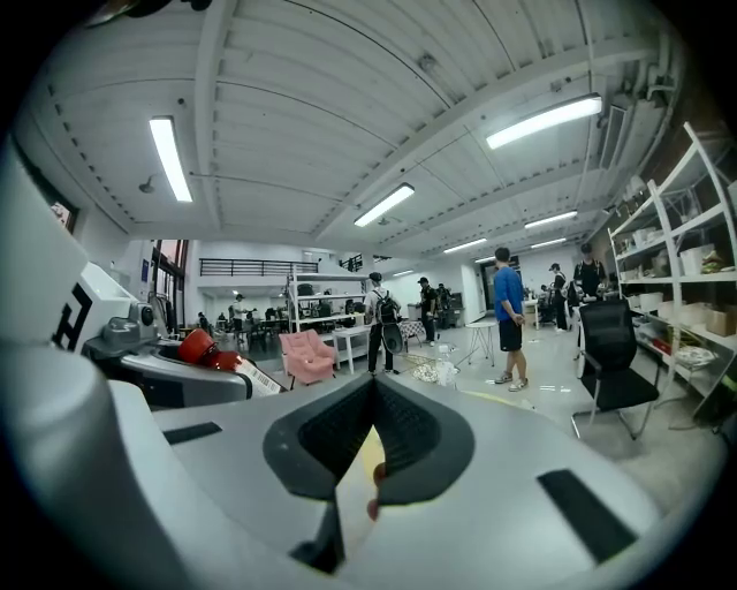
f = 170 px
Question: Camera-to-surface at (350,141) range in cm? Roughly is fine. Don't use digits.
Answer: One hundred fifty-two centimetres

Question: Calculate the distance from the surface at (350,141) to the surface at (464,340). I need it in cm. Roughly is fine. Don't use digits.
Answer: Four hundred forty centimetres

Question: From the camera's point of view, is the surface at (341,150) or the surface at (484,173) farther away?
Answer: The surface at (484,173)

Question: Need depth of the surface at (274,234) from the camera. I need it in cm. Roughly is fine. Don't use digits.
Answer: Three hundred thirty-one centimetres

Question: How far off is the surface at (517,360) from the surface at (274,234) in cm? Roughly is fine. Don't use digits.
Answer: Four hundred fifty-nine centimetres

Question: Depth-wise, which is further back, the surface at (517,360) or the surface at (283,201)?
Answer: The surface at (283,201)

